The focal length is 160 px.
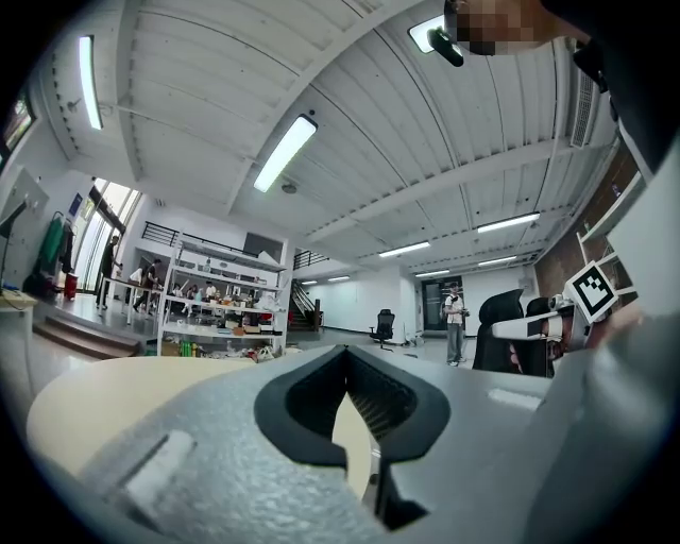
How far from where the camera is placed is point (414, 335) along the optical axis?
512.3 centimetres

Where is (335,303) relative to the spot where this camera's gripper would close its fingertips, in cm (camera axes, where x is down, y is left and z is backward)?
(131.6, 28.2, -601.0)

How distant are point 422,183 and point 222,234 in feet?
22.552

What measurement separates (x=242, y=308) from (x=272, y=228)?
1.779 meters

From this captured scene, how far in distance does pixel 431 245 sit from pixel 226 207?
182.93 inches

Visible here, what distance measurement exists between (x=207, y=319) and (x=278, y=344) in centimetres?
344.5

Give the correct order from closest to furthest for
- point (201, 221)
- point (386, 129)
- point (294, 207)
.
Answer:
point (386, 129) → point (294, 207) → point (201, 221)

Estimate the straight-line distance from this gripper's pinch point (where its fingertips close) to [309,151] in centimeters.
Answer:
213.7

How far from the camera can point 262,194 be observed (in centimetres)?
236.8

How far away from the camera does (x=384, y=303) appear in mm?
5129

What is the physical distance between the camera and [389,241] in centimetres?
387.9

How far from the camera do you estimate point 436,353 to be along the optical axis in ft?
11.626

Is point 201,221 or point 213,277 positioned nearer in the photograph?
point 213,277

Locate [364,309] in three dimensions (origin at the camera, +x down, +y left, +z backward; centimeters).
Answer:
(144.5, -78.7, -542.2)

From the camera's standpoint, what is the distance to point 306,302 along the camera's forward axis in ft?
19.860

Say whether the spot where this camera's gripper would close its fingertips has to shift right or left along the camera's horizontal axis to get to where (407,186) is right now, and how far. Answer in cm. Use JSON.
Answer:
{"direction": "right", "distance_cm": 93.6}

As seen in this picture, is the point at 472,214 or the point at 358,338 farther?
the point at 358,338

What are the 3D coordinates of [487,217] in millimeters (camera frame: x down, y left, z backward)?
(-1000, -2839, -2428)

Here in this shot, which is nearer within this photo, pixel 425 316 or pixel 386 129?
pixel 386 129

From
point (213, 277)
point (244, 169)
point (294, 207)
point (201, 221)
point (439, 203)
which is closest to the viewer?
point (244, 169)

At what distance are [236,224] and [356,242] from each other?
2.758 meters

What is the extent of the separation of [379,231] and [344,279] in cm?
302.3

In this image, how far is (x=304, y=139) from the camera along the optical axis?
1170 millimetres

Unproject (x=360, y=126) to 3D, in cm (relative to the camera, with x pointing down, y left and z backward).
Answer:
(-144.9, -18.9, -132.1)

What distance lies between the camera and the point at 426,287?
5.842m

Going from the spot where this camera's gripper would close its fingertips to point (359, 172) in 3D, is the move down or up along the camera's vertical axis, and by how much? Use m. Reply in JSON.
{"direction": "up", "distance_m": 1.327}

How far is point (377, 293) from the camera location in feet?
17.426
